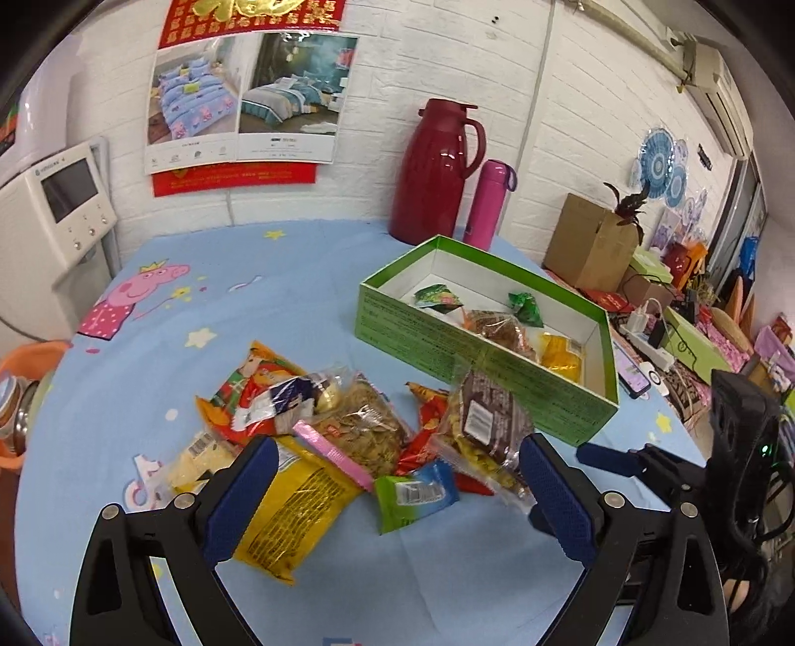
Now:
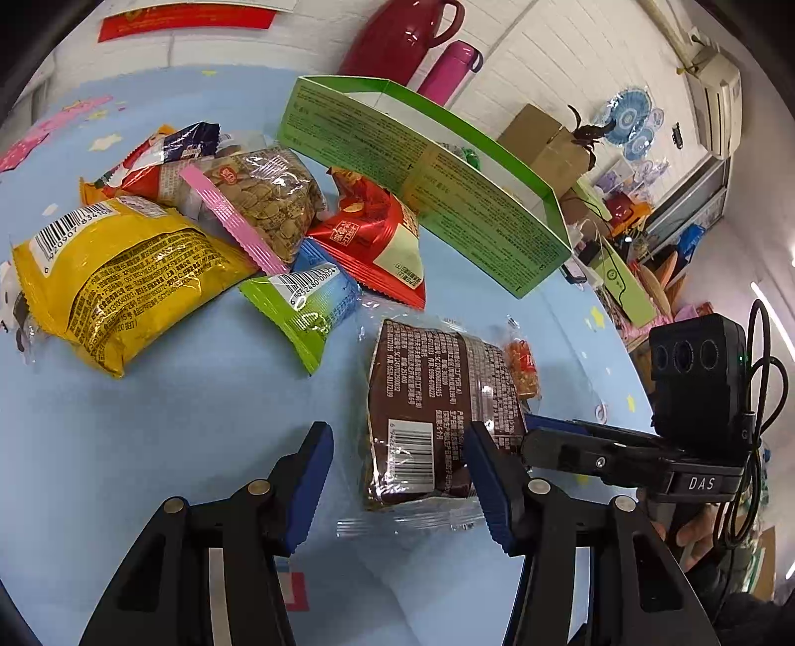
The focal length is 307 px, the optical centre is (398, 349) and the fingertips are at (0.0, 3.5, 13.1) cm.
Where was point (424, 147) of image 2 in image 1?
[480, 347]
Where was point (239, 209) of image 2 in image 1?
[347, 454]
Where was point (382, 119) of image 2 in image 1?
[441, 324]
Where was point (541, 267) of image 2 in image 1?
[593, 423]
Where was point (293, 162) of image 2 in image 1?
[381, 413]
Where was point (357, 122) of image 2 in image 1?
[420, 327]
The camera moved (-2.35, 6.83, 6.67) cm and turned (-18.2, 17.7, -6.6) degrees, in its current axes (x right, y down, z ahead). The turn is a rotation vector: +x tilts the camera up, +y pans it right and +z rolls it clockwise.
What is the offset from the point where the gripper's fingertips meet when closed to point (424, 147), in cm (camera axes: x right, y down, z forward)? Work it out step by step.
Same point in image 1: (480, 347)
Lens distortion: too large to triangulate
Depth: about 19.3 cm
Right of the camera: about 1.9 cm
Down from the camera: about -15.2 cm
Offset = (right, down, depth) - fingertips = (1.9, -15.2, 19.3) - (0.0, 3.5, 13.1) = (1.9, -18.7, 6.2) cm
Would the fingertips close on that exact spot? no
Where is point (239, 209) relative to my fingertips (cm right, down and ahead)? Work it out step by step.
Same point in image 1: (347, 454)
Lens distortion: too large to triangulate
Depth: about 12.1 cm
Right of the camera: about -7.6 cm
Down from the camera: about -6.7 cm
Offset = (right, down, depth) - fingertips = (-7.6, -6.7, 12.1) - (0.0, 3.5, 13.1) = (-7.6, -10.2, -1.0) cm
Would the fingertips close on that exact spot? no
